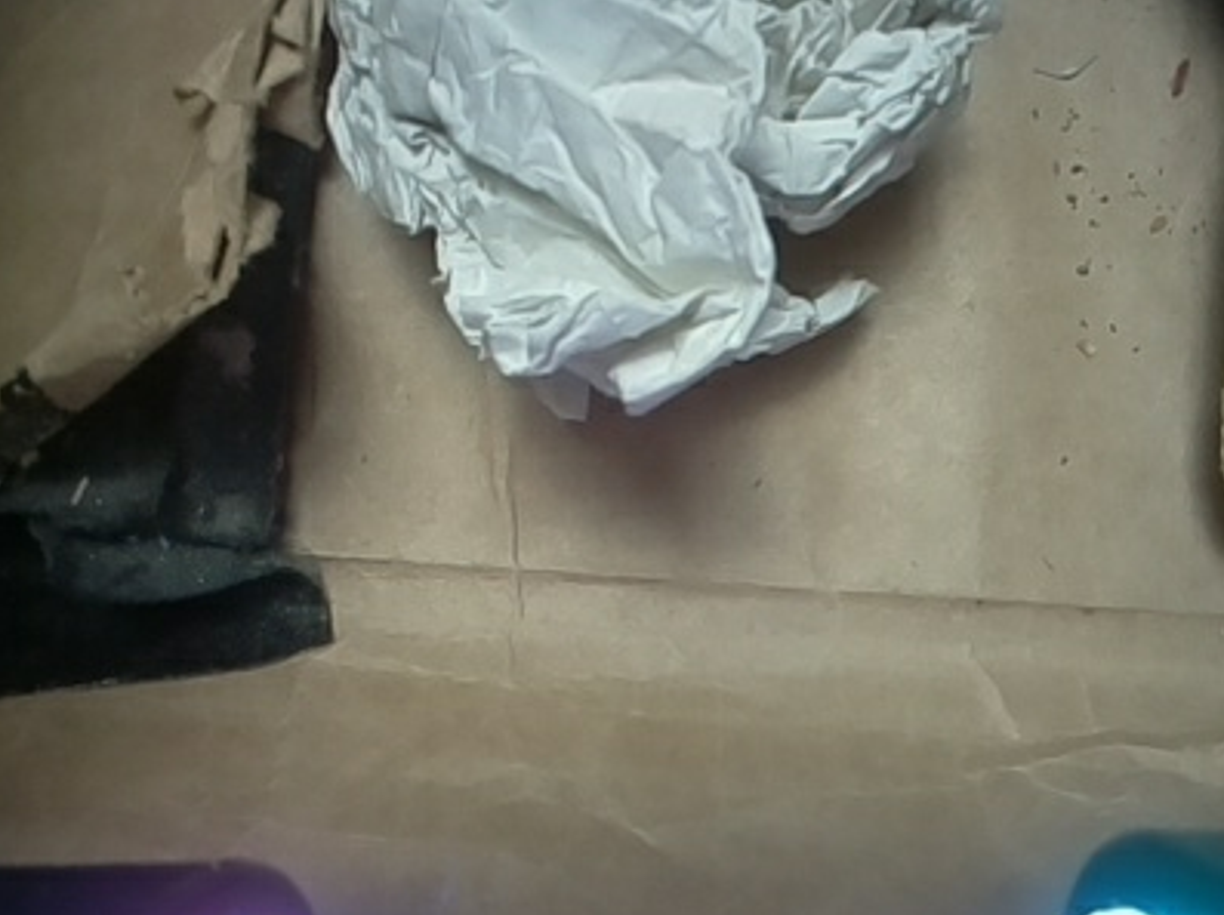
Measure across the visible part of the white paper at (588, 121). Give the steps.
Real span ~ 5.5 cm
Edges: (328, 121), (941, 121)
Span in the image = 941 - 328 = 613 px
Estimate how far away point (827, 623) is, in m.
0.109
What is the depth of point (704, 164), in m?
0.076
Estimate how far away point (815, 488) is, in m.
0.109
